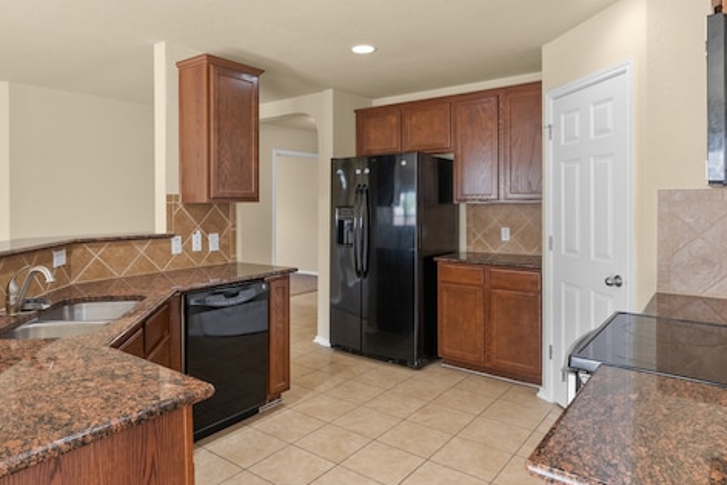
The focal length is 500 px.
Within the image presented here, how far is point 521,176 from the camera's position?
386 cm

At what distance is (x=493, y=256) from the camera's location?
4158mm

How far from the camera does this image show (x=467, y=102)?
407 cm

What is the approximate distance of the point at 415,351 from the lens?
394cm

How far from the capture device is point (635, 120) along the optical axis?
102 inches

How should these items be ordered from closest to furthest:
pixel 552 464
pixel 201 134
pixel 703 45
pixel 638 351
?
pixel 552 464 → pixel 638 351 → pixel 703 45 → pixel 201 134

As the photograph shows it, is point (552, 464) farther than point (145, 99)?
No

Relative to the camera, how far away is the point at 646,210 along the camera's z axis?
2.55 m

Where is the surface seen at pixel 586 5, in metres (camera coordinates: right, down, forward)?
(1.13, -1.22, 2.69)

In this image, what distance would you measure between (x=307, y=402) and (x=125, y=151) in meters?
3.12

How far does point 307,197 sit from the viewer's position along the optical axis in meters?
8.31

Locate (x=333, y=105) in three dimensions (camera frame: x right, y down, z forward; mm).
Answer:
(-277, -1208, 4377)

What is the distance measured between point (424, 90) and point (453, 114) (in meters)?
0.45

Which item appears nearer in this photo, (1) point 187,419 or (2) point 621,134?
(1) point 187,419

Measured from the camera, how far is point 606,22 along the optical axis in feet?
9.09

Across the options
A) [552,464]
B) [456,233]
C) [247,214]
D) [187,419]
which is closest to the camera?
[552,464]

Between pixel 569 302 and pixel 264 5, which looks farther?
pixel 569 302

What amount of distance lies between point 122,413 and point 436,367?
3317 millimetres

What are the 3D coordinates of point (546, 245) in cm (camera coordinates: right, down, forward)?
(117, 2, 339)

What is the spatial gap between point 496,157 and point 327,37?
1666 millimetres

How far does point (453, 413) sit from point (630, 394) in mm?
2127

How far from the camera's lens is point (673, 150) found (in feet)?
8.05

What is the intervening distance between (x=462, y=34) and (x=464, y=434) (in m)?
2.33
